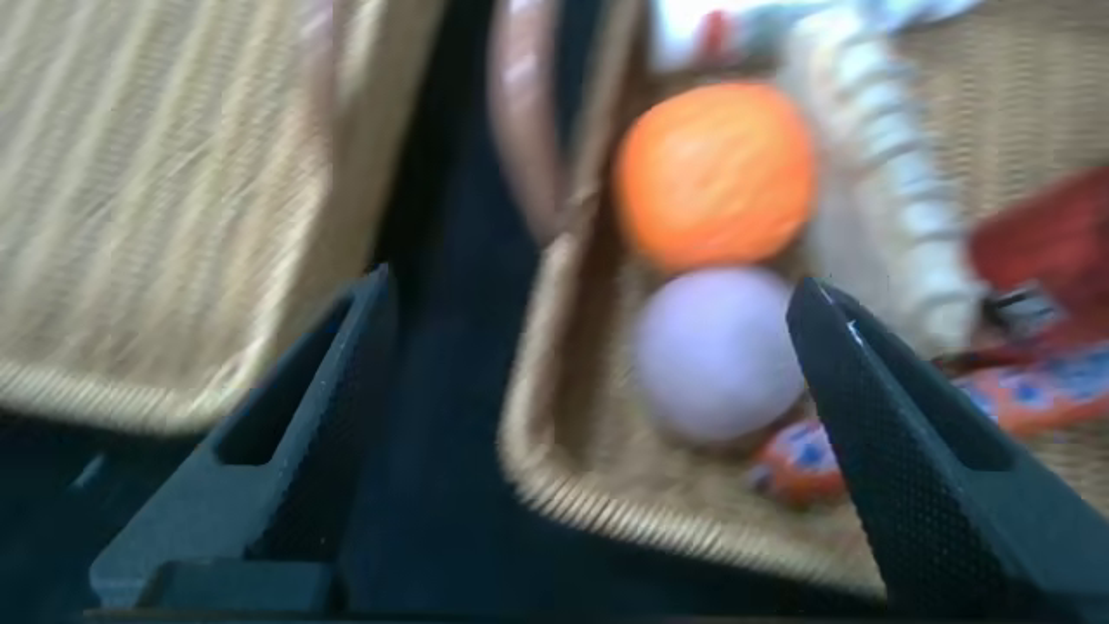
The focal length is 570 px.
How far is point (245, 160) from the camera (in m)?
0.262
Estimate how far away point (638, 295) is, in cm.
25.6
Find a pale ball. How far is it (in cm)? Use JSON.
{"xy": [719, 354], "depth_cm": 19.8}
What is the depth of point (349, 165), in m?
0.213
